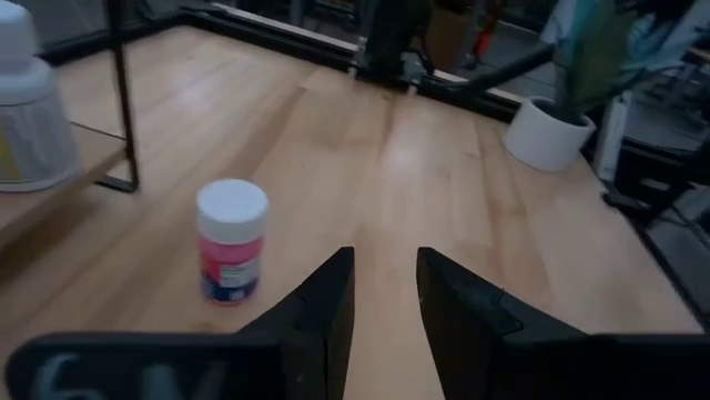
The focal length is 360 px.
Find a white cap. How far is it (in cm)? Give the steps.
Position in the image: (233, 201)
Opposite edges: (198, 211), (266, 211)
Size in pixels = 266 - 198 = 68 px
Physical size ≈ 3.5 cm
Distance = focal length · physical size / size in pixels = 360 · 3.5 / 68 = 18.5 cm
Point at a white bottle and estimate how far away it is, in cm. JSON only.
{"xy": [38, 148], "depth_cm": 19.9}
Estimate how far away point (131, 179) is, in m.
0.28
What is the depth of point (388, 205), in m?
0.37
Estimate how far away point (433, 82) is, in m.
0.64
